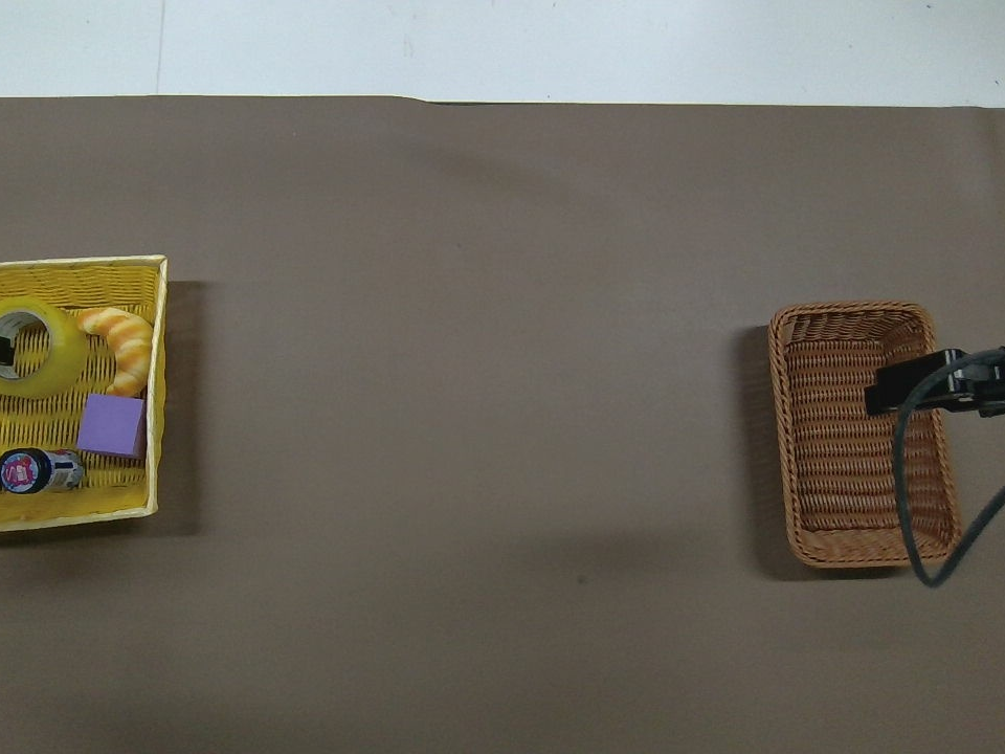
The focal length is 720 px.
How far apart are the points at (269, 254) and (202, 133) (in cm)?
18.8
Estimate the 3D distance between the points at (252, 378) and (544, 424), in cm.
36.3
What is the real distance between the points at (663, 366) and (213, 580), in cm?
60.1
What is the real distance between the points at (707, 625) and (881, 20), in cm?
82.7
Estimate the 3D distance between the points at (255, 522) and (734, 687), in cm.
59.3
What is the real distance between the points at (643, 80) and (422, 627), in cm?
74.7
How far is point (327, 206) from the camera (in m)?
0.911
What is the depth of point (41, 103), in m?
0.928
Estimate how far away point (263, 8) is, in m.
0.953
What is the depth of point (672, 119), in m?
0.931
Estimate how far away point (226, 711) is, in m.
0.823
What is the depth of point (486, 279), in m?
0.898
